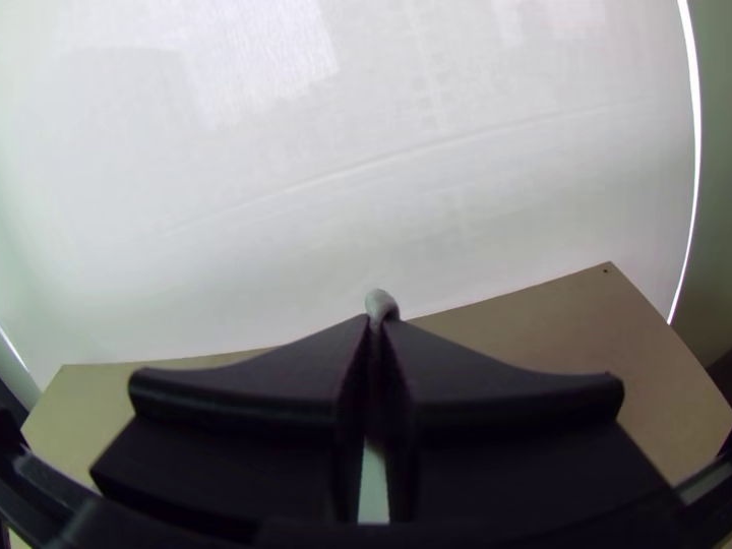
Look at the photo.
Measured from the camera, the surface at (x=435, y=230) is 0.448 metres away.
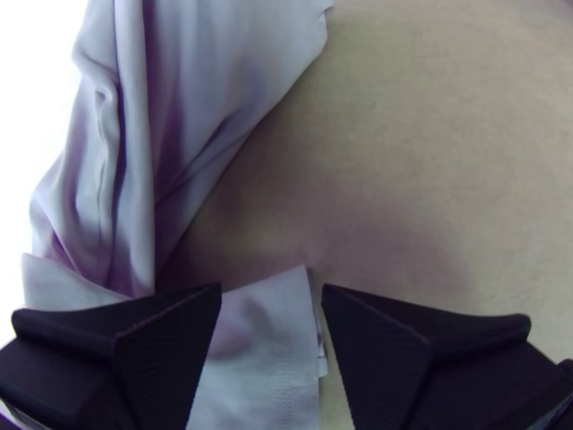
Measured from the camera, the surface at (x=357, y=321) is 0.076 metres away.
